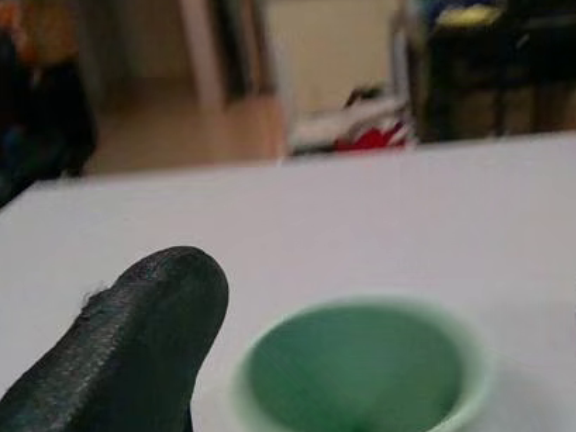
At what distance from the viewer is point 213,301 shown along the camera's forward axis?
0.322 ft

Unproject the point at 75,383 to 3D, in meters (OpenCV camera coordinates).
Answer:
(-0.023, 0.018, 0.064)

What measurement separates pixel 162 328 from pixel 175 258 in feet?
0.056

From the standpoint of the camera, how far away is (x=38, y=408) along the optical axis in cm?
6.2

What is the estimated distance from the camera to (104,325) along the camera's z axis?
7.3cm

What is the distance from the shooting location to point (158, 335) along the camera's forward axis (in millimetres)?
76

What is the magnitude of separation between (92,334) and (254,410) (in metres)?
0.140

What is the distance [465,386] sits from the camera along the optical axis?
183 mm

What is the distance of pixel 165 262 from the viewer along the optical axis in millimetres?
90

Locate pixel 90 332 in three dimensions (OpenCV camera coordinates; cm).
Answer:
(-2.4, 1.4, 7.2)

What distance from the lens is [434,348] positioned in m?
0.209

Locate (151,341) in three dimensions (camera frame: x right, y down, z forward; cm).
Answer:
(-1.7, 1.6, 7.4)

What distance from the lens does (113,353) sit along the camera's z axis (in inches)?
2.66

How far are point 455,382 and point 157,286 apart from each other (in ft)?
0.478

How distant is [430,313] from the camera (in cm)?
21.2
